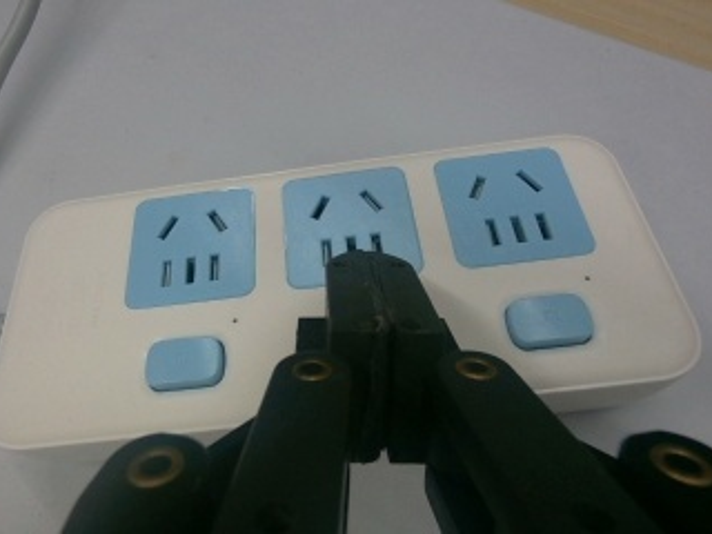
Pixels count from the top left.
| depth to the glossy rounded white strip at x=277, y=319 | 11 centimeters |
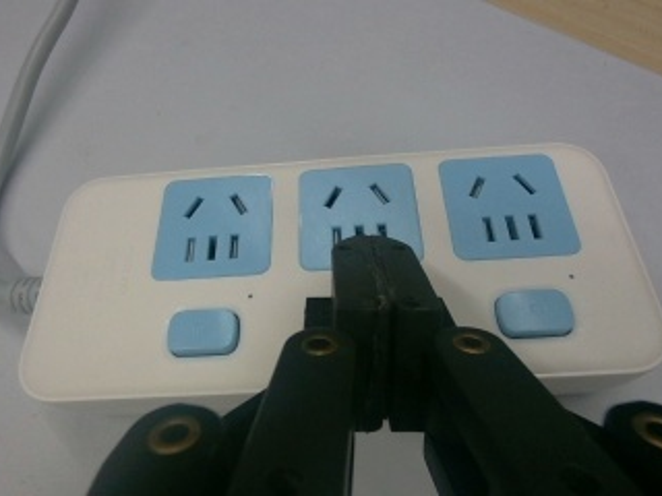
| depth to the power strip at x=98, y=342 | 12 centimeters |
